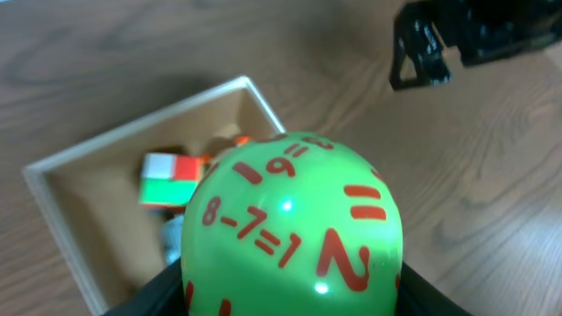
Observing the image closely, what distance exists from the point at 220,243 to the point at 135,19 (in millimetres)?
420

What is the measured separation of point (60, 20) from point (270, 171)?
434 mm

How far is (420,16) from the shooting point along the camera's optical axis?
0.23 meters

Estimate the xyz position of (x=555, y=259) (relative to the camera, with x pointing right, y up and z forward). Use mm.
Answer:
(393, -146, 416)

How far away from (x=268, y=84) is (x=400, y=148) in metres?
0.20

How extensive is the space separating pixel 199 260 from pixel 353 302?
0.04 meters

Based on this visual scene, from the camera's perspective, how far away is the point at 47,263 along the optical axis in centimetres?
28.4

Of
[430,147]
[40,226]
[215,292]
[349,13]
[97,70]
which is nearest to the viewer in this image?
[215,292]

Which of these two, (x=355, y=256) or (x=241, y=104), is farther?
(x=241, y=104)

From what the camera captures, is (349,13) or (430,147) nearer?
(430,147)

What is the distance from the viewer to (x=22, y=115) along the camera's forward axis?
0.32 meters

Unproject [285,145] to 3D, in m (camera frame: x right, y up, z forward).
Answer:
(0.001, 0.003, 0.080)

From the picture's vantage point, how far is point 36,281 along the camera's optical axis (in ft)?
0.91

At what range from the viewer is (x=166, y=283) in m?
0.07

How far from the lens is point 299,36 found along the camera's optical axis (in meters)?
0.44

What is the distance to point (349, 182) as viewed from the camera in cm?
7.3

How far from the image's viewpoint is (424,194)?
402mm

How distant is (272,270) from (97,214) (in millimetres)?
309

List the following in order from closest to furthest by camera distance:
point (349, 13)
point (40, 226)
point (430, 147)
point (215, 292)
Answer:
point (215, 292), point (40, 226), point (430, 147), point (349, 13)

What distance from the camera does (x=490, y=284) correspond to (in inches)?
14.98

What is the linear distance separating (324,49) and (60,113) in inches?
13.78

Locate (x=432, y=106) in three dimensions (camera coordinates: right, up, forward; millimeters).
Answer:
(235, 80, 456)
